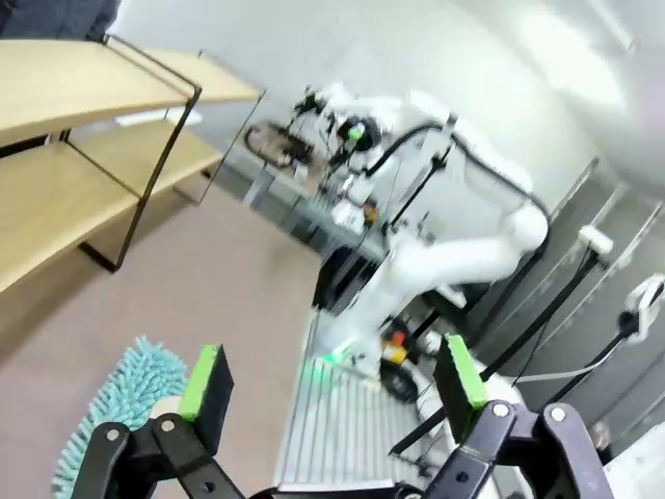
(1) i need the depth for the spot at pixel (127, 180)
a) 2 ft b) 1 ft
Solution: a
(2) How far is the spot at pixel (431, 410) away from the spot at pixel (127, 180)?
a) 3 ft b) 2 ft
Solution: a
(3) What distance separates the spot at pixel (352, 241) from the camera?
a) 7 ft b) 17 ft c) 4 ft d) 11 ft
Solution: a
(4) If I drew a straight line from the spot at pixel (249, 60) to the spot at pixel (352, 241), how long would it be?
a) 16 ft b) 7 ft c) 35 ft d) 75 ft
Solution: b
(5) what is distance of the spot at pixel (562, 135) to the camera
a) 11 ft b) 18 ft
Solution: a
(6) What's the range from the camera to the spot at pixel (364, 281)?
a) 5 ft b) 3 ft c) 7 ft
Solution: c
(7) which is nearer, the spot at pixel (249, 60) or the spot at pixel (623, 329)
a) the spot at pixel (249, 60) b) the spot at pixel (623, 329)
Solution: b
